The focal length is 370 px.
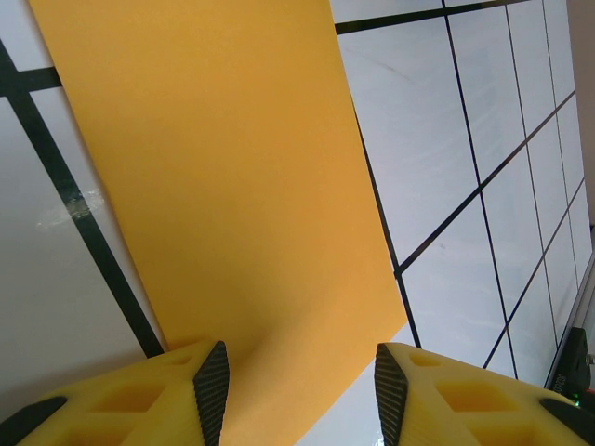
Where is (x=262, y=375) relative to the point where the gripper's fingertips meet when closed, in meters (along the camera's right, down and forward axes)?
(-0.011, 0.011, 0.016)

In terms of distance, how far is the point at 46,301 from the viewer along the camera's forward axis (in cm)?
7.3

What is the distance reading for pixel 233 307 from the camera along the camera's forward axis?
0.103 metres

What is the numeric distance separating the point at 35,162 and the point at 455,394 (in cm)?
9.4

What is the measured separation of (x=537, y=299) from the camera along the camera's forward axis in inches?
11.73

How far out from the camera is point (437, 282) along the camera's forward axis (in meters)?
0.183

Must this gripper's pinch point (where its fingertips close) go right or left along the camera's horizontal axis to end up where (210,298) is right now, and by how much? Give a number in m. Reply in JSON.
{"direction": "left", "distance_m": 0.024}

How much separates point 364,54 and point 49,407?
146mm

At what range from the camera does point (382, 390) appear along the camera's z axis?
0.289 ft

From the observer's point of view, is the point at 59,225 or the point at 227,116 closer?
the point at 59,225

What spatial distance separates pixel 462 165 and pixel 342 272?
0.376 feet

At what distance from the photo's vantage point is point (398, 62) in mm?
161

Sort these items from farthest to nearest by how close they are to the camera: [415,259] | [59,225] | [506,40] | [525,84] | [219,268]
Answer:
1. [525,84]
2. [506,40]
3. [415,259]
4. [219,268]
5. [59,225]

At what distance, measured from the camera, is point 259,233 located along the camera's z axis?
110 millimetres

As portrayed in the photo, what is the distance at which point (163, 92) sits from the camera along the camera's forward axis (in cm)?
9.0

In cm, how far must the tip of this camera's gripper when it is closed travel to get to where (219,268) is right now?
3.2

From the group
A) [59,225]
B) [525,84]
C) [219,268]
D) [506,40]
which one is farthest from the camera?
[525,84]

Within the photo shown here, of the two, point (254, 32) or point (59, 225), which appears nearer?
point (59, 225)

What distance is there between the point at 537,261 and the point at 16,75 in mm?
346

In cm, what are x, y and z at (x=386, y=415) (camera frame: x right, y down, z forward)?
(2.1, 4.4, 8.5)

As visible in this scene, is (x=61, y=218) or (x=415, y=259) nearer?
(x=61, y=218)

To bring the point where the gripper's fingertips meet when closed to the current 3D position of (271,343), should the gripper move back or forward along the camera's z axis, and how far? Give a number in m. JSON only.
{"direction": "forward", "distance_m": 0.018}

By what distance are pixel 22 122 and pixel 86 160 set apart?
13mm

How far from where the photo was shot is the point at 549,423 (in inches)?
2.21

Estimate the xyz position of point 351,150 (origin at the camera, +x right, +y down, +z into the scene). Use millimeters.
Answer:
(21, -28, 139)

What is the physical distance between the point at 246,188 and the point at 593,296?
1.639 feet

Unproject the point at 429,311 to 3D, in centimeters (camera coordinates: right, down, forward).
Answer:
(6.5, 4.2, 17.8)
